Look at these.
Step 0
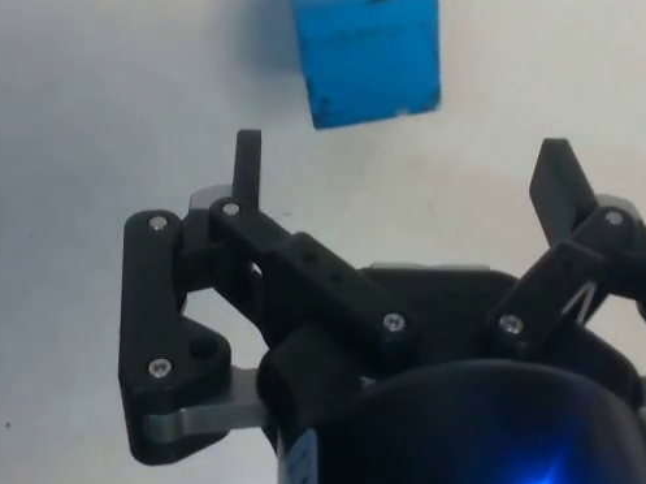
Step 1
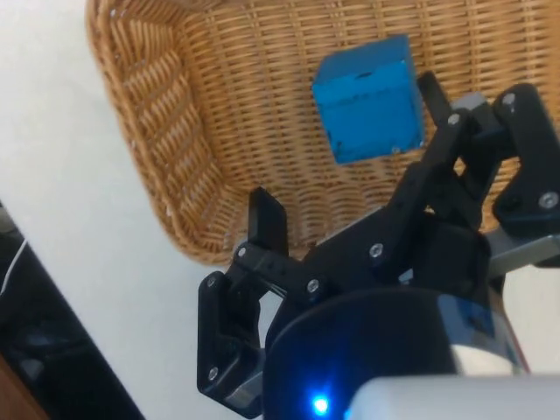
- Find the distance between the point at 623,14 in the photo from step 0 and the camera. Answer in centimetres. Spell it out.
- thirty-four centimetres
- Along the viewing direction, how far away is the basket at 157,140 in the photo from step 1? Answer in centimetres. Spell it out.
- thirty-four centimetres
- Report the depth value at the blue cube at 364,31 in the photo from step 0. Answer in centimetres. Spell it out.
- twenty-eight centimetres
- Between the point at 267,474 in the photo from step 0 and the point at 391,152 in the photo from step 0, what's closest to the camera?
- the point at 391,152 in the photo from step 0
